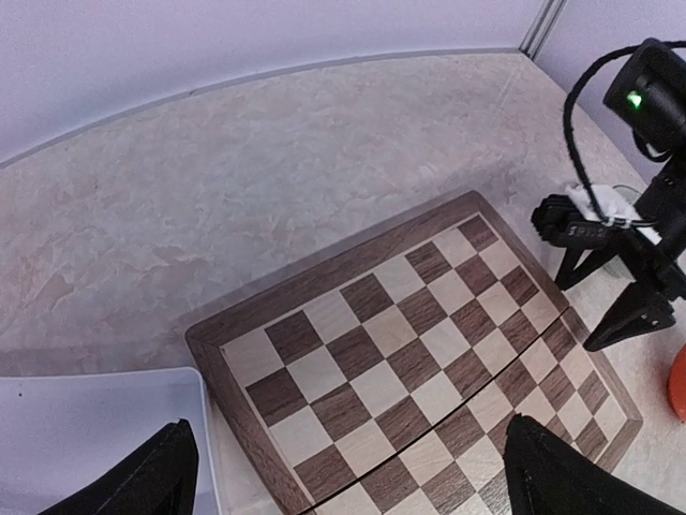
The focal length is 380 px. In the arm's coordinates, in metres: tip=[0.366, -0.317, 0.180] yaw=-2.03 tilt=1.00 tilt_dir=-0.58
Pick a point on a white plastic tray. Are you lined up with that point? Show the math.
White plastic tray: pixel (70, 426)
Where the gripper would land if lowered straight down: (309, 455)
Offset right in the picture ≈ -0.181 m
Offset up in the picture ≈ 0.000 m
Picture right, in the arm's axes = (cos(yaw), sin(yaw)) = (cos(-2.03), sin(-2.03)) = (-0.443, -0.896)
Picture up, in the arm's axes = (-sin(yaw), cos(yaw)) = (0.896, -0.443)
Move = offset right · picture right + offset up · picture up = -0.181 · (-0.443, -0.896) + 0.000 · (0.896, -0.443) = (0.080, 0.162) m
Target = tip + move = (0.366, -0.317) + (0.080, 0.162) = (0.446, -0.155) m
Length of the move = √(0.080² + 0.162²) = 0.181 m
Lined up (within 0.02 m)? 0.181 ≥ 0.02, so no
